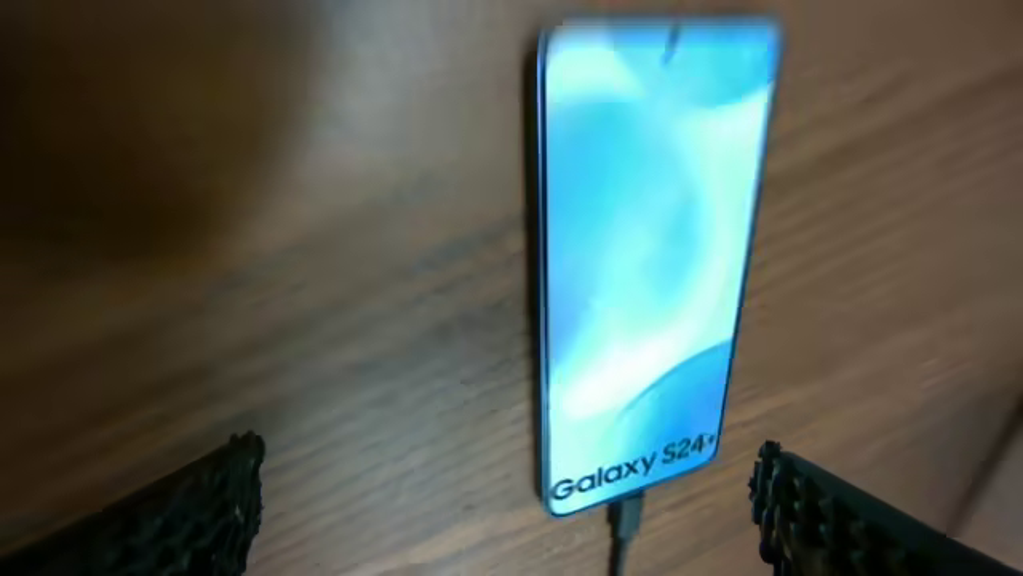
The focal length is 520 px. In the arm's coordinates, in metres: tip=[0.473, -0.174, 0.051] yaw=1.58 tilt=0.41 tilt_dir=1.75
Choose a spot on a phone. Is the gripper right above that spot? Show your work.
Phone: at (648, 258)
Going straight down, the gripper lands at: (429, 338)
Offset right in the image ≈ 0.063 m
Offset up in the image ≈ 0.018 m
Image right, in the arm's axes = (cos(yaw), sin(yaw)) = (cos(1.58), sin(1.58)) = (-0.009, 1.000)
Image up, in the arm's axes = (-sin(yaw), cos(yaw)) = (-1.000, -0.009)
Move = offset right × image right + offset up × image up = 0.063 × (-0.009, 1.000) + 0.018 × (-1.000, -0.009) = (-0.019, 0.063) m
New position = tip + move = (0.473, -0.174) + (-0.019, 0.063) = (0.454, -0.111) m
Distance to move = √((-0.019)² + 0.063²) = 0.066 m
Lined up (within 0.02 m)? 0.066 ≥ 0.02, so no
